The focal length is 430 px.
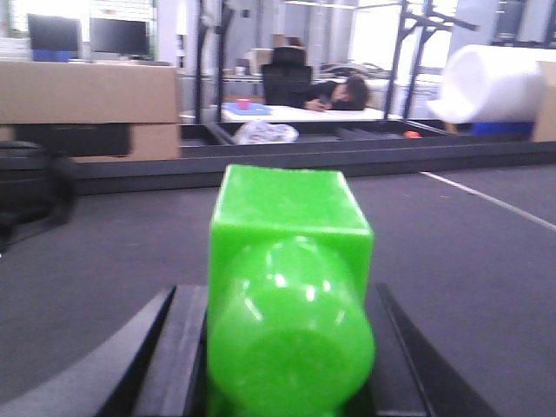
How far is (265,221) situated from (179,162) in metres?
0.97

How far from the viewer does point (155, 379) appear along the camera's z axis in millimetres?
85

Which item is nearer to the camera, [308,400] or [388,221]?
[308,400]

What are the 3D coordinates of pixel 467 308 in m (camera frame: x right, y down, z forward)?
(0.291, 0.174, 0.627)

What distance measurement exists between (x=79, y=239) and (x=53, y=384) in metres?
0.79

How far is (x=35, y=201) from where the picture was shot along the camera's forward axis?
2.710 ft

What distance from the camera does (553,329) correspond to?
0.59 meters

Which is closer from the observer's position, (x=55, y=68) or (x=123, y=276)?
(x=123, y=276)

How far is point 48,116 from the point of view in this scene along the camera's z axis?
946 millimetres

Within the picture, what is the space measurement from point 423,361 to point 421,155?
1.30m

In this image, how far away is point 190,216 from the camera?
909mm

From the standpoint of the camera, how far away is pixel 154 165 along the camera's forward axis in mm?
1020

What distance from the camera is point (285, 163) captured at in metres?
1.08

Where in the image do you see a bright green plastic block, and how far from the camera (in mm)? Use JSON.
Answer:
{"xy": [290, 252], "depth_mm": 90}

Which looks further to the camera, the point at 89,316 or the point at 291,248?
the point at 89,316

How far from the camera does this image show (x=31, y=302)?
1.993 feet

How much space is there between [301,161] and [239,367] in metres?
1.03

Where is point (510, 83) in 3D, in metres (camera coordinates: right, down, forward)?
(0.977, -0.424, 1.739)
